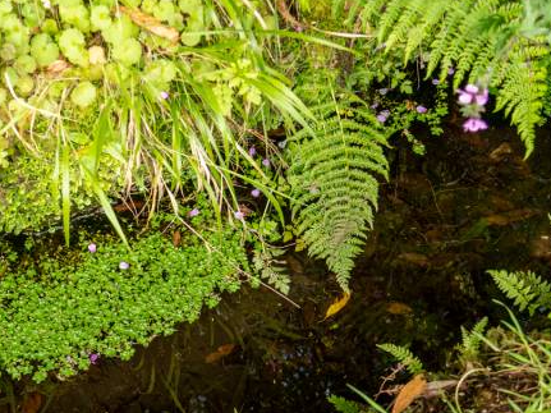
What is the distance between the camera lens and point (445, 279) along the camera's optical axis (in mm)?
2557

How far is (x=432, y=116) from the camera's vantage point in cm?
275

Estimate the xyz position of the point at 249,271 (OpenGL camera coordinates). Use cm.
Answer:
(-10, -25, -255)

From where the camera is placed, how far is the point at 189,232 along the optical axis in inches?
101

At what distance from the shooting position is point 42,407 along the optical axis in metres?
2.38

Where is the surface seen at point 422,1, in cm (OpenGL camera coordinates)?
(43, 60, -219)

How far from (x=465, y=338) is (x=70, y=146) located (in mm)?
1428

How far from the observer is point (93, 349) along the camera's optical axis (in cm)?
243

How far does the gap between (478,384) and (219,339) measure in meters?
0.90

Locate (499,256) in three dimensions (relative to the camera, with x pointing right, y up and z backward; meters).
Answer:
(0.81, -0.19, -2.58)

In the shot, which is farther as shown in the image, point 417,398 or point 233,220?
point 233,220

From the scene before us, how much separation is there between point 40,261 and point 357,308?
119 centimetres

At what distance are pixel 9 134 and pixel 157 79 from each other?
535 millimetres

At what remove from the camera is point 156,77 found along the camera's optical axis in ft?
7.13

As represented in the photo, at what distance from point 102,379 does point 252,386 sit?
544mm

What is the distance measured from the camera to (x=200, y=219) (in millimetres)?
2569

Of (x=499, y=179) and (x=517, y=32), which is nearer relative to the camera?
(x=517, y=32)

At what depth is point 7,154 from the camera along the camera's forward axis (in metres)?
2.26

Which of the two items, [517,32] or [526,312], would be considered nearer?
[517,32]

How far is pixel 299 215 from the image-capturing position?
2589mm

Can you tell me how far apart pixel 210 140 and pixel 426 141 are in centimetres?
89
